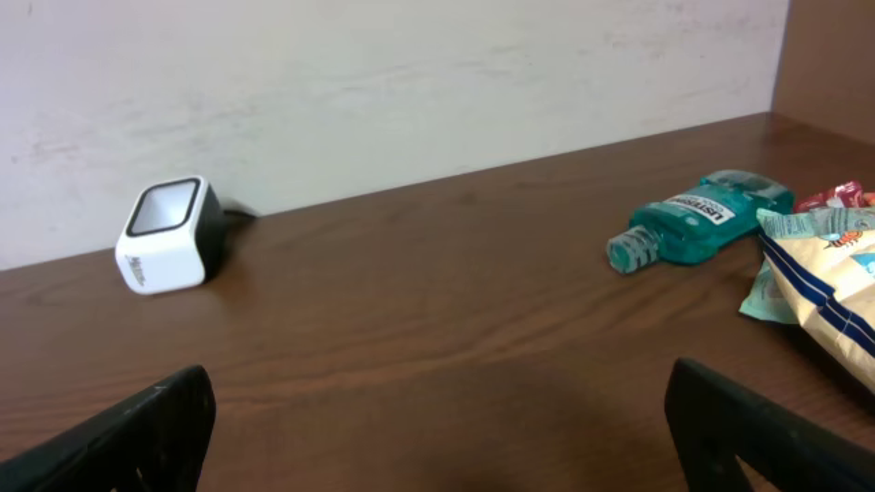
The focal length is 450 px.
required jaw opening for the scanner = 0.119 meters
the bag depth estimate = 0.239 meters
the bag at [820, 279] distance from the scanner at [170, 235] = 0.528 meters
